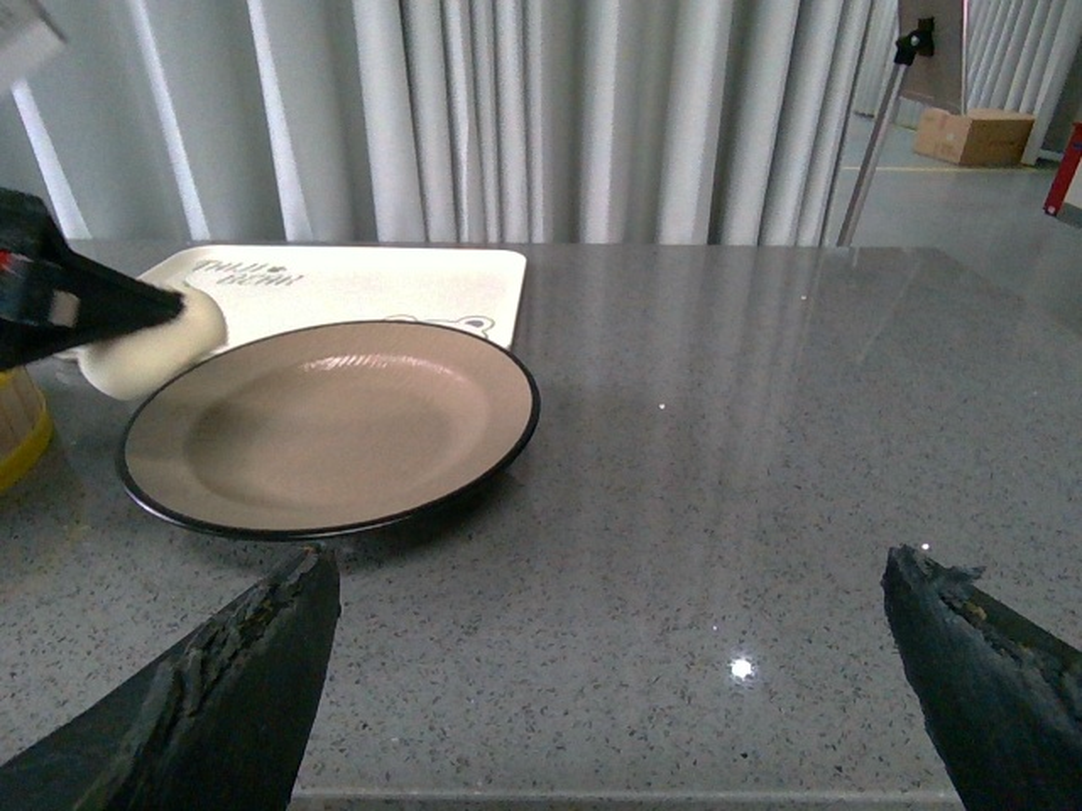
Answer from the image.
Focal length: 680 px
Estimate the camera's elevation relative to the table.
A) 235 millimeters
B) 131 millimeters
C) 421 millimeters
A

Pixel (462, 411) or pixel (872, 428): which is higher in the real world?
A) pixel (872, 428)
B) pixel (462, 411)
B

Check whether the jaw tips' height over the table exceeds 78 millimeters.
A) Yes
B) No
A

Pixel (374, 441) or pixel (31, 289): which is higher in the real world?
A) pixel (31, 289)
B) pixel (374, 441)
A

